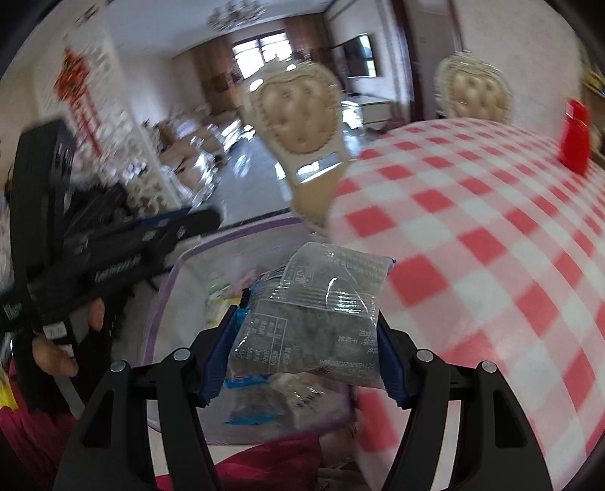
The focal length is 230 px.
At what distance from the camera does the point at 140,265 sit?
95 mm

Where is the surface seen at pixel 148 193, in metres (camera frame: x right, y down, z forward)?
(-1.227, -0.454, 1.498)

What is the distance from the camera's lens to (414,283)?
0.744 feet

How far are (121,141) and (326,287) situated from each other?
196.4 centimetres

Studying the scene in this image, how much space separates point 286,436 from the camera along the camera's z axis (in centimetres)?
15.7

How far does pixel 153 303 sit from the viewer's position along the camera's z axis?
4.818 feet

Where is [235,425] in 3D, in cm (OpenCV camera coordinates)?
(-8.3, 21.3, 21.6)

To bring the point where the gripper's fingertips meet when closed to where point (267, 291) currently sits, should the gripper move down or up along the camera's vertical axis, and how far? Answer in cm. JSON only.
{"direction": "up", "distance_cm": 1.9}

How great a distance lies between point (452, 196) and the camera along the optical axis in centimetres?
31.8

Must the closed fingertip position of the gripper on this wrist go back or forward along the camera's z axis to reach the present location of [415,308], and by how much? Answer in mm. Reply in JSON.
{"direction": "forward", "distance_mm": 76}

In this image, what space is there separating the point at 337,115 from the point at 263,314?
122.3 cm

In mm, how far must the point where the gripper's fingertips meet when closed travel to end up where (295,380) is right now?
172

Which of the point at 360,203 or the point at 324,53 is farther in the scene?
the point at 324,53

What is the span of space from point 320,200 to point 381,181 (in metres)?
0.58

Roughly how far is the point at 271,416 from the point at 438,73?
1.54 meters

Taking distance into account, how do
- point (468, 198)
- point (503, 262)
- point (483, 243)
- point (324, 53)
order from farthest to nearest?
point (324, 53), point (468, 198), point (483, 243), point (503, 262)

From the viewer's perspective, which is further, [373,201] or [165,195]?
[165,195]

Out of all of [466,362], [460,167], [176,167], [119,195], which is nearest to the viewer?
[466,362]

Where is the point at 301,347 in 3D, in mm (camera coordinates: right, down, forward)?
(-1, 38, 86)

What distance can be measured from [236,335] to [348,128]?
12.036ft

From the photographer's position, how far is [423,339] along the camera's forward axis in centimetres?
18.1

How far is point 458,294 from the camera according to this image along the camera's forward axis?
7.92 inches

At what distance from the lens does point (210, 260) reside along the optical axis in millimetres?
429

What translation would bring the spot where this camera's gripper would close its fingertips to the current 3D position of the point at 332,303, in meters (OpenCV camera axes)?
(0.010, -0.015, -0.037)

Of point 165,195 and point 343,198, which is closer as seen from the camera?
point 343,198

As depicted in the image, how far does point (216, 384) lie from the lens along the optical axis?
0.237 feet

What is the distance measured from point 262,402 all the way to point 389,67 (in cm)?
336.4
